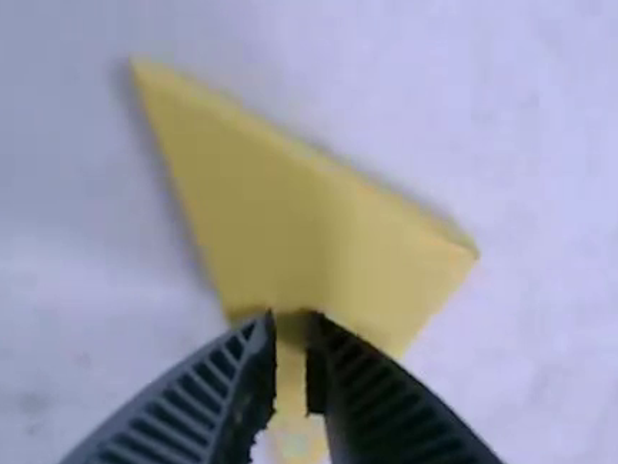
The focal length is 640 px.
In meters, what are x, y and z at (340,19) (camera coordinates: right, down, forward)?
(0.005, -0.036, 0.109)

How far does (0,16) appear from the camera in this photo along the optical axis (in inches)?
4.24

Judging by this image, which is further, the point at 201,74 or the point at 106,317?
the point at 106,317

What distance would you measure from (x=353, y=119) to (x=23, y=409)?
0.331 ft

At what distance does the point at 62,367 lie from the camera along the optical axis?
0.471ft

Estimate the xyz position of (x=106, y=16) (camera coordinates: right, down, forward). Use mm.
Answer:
(-34, -36, 109)

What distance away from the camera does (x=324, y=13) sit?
0.108m

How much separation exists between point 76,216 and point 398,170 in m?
0.063

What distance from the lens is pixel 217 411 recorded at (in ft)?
0.328

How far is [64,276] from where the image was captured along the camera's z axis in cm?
13.3

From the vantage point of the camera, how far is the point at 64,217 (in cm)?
12.7

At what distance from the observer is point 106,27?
11.0cm

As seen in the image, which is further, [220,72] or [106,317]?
[106,317]

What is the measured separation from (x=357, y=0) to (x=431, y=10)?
1.3 cm

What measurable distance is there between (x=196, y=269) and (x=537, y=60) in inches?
2.96

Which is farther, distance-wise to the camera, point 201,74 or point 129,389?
point 129,389

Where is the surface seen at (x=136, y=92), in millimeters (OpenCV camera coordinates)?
(-31, -25, 115)

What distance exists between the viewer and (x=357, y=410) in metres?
0.105

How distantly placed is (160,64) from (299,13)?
26 mm

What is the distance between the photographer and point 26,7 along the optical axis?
10.7cm
